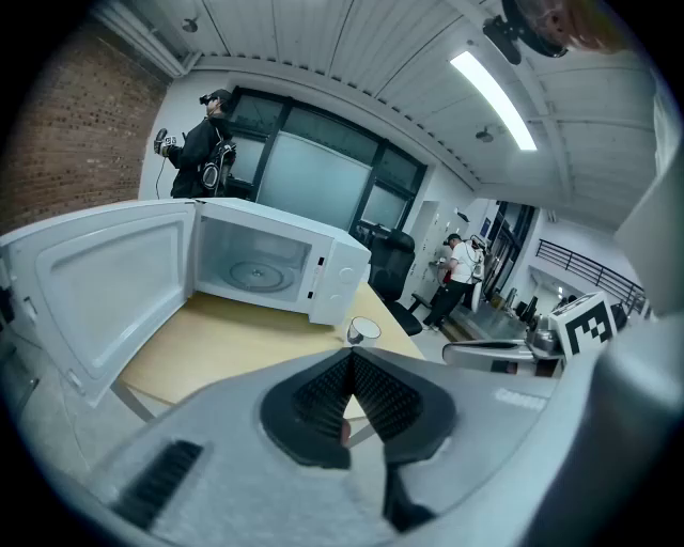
1. what's the real distance the spot at column 350, row 330 to the spot at column 368, row 235
8.5 feet.
2. When you look at this picture and think about how far things are from the camera, which would you say is nearer, the cup at pixel column 364, row 331 or the spot at column 451, row 303?
The cup at pixel column 364, row 331.
3. Distance of the spot at column 484, row 196 from the lens?
7.7 feet.
4. How far does the spot at column 202, row 215 lie from the point of view of this shot?
0.9 feet.
5. Guess how far the spot at column 368, row 235 is from the lens.
9.2 feet.
6. What is the depth value of the spot at column 350, row 330?
1.2 feet.
